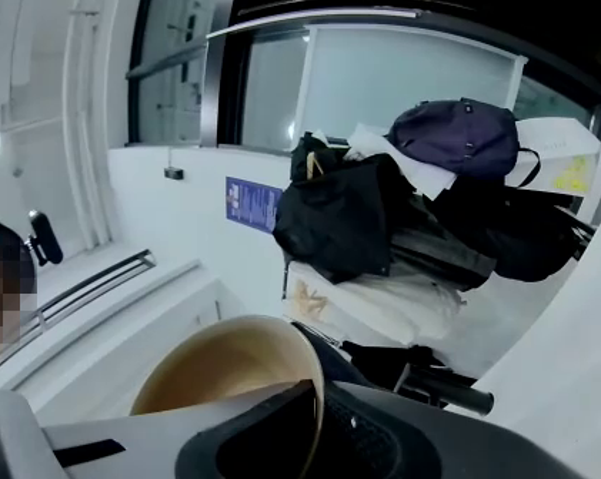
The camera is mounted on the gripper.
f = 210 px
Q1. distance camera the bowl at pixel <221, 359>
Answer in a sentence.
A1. The range from the camera to the bowl at pixel <221, 359> is 0.14 meters.

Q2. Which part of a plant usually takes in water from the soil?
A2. The roots

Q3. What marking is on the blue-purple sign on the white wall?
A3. Lines of small, pale text

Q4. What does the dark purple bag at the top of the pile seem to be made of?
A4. Fabric

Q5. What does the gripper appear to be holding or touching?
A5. It seems to be gripping the rim of a round, tan container.

